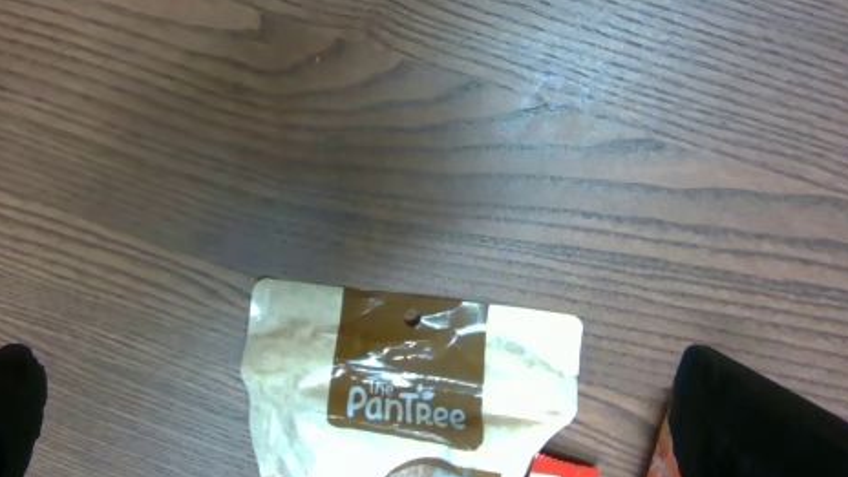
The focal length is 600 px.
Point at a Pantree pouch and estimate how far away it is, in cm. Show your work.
Pixel: (412, 388)
Endpoints: (245, 385), (570, 420)
Span in pixels = √((570 - 245)² + (420 - 385)²) = 327 px
Real span ≈ 15.4 cm
Depth = focal length × real span / span in pixels = 600 × 15.4 / 327 = 28.3 cm
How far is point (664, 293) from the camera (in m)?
0.273
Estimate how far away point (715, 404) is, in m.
0.077
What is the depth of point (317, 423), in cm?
27.2
